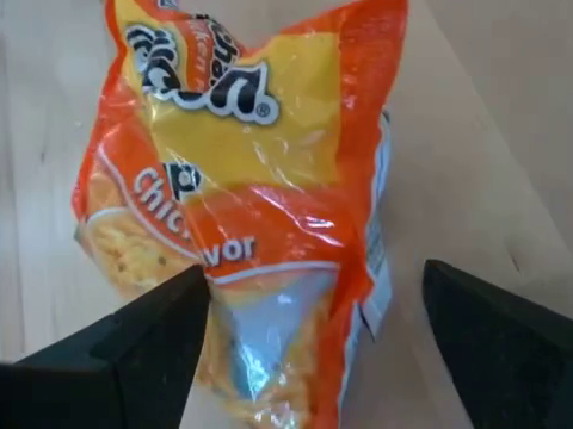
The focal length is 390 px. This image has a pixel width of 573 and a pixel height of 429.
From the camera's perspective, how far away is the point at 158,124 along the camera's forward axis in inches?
3.65

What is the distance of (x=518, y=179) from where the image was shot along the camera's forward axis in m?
0.11

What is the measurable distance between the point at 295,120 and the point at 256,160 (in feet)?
0.04

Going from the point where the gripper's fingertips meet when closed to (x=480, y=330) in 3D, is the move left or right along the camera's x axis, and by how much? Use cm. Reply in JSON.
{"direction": "right", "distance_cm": 3.2}

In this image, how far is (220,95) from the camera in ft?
0.29

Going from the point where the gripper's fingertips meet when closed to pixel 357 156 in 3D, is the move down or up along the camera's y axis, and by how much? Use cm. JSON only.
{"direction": "up", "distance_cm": 3.2}

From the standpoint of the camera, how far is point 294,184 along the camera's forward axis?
0.09 meters

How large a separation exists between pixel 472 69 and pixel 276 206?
7.7 cm

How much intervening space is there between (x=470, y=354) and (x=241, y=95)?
0.08 metres

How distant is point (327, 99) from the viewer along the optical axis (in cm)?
8.6

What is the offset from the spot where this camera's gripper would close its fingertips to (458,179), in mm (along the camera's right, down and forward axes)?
(41, -29, 5)

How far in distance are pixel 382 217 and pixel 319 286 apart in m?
0.04

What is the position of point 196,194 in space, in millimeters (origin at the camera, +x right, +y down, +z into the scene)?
(-21, -5, 92)

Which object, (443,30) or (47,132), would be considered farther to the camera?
(47,132)

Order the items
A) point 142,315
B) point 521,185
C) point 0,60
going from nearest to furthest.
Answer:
point 142,315
point 521,185
point 0,60

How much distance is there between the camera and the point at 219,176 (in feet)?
0.30

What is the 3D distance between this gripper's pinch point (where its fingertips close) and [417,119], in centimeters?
6.0

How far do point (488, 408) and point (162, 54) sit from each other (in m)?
0.11

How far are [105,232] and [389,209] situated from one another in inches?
3.36

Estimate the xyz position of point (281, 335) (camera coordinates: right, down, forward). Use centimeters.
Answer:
(-0.1, 2.8, 9.1)

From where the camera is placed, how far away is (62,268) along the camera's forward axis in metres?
0.20

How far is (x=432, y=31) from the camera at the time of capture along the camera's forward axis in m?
0.12

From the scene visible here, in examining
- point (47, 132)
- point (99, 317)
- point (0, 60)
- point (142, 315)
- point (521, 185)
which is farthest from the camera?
point (0, 60)

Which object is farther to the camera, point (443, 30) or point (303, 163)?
point (443, 30)

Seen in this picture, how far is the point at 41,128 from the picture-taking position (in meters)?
0.23

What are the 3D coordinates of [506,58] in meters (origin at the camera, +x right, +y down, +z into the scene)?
(0.064, -0.045, 0.113)

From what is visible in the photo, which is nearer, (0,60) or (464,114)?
(464,114)
